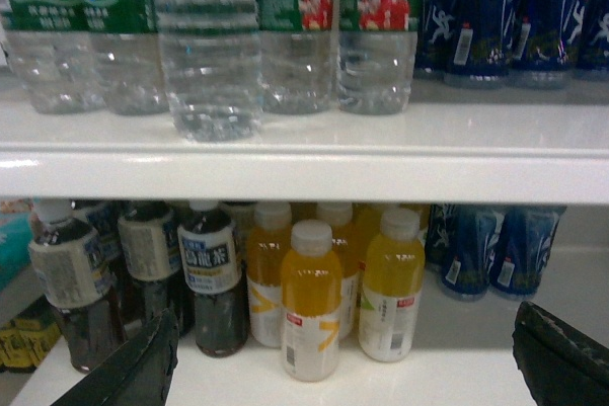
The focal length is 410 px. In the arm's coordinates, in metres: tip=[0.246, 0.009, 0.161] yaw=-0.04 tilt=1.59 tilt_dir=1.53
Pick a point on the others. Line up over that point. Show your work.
Others: at (374, 52)
Going straight down, the gripper lands: below the picture
Offset right in the picture ≈ 0.039 m
Offset up in the picture ≈ 0.263 m
Picture right, in the arm's axes = (cos(yaw), sin(yaw)) = (cos(-0.04), sin(-0.04)) = (0.999, -0.040)
Picture up, in the arm's axes = (-sin(yaw), cos(yaw)) = (0.040, 0.999)
Move = offset right × picture right + offset up × picture up = 0.039 × (0.999, -0.040) + 0.263 × (0.040, 0.999) = (0.049, 0.261) m
Goal = tip + move = (0.246, 0.009) + (0.049, 0.261) = (0.295, 0.270) m
Distance to move = √(0.049² + 0.261²) = 0.266 m
Lined up to begin with (within 0.02 m)? 0.266 ≥ 0.02, so no
